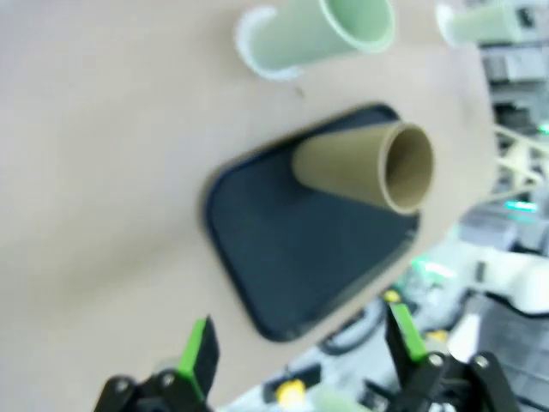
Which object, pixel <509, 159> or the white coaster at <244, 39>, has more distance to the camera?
pixel <509, 159>
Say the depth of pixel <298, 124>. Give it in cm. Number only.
38.4
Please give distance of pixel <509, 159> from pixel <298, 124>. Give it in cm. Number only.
171.7
